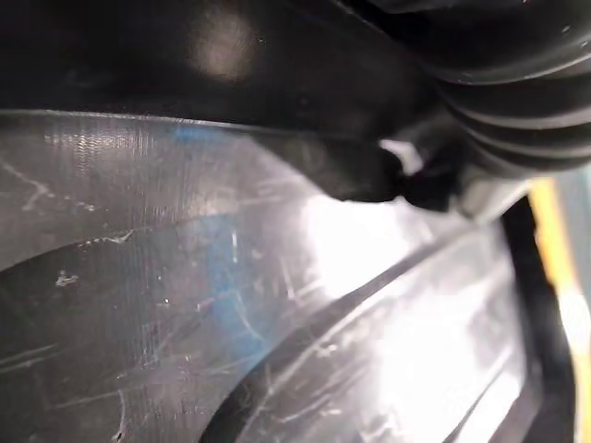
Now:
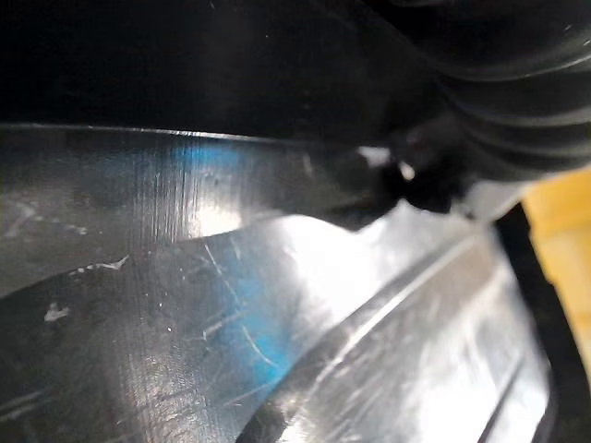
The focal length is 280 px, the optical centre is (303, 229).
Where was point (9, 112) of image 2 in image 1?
on the gripper
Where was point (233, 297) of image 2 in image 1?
moved
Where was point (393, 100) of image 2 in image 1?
on the gripper
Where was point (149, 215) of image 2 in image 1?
moved
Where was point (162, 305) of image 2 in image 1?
moved
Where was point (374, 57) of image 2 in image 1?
on the gripper
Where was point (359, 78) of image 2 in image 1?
on the gripper
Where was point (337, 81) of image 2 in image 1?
on the gripper
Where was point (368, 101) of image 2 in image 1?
on the gripper
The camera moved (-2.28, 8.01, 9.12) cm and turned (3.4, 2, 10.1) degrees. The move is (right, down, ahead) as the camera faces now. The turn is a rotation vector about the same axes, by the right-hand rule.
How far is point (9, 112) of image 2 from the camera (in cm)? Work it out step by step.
Match in image 1: it moves with the camera, so can't triangulate
Depth ≈ 5.4 cm
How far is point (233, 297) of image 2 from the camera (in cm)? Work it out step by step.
Match in image 1: it moved, so can't triangulate
Depth ≈ 8.4 cm
